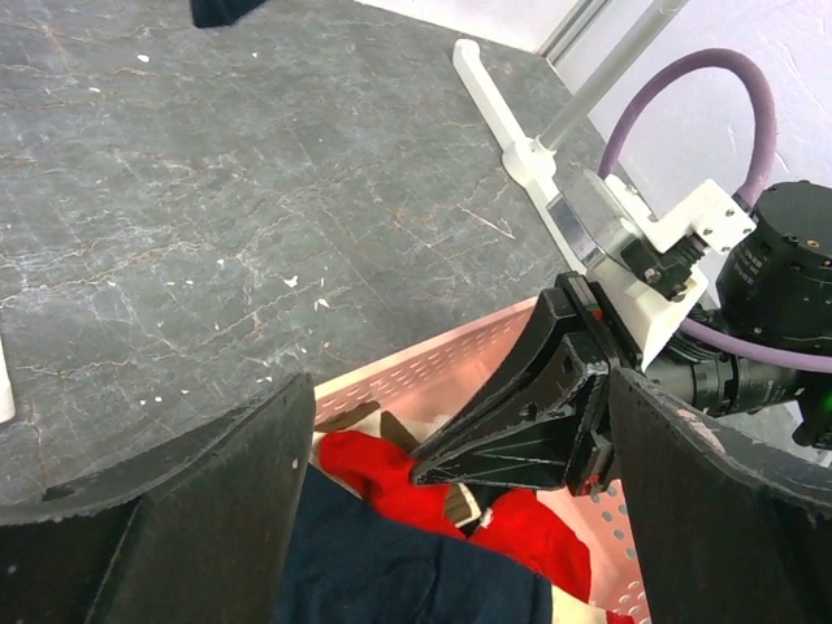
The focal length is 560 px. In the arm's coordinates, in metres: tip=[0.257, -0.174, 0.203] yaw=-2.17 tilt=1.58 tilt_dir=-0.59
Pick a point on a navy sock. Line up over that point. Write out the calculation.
Navy sock: at (402, 572)
Spot straight below the gripper: (247, 568)
Gap right in the picture ≈ 0.069 m
Gap up in the picture ≈ 0.002 m
Picture right, in the arm's axes = (cos(yaw), sin(yaw)) = (cos(-2.17), sin(-2.17)) = (-0.564, -0.826)
Picture up, in the arm's axes = (-sin(yaw), cos(yaw)) = (0.826, -0.564)
Move = gap right * picture right + gap up * picture up = 0.069 * (-0.564, -0.826) + 0.002 * (0.826, -0.564) = (-0.037, -0.058) m
New position = tip + move = (0.257, -0.174) + (-0.037, -0.058) = (0.220, -0.232) m
Length of the move = sqrt((-0.037)^2 + (-0.058)^2) = 0.069 m
Lined up to begin with (within 0.02 m)? 0.069 >= 0.02, so no
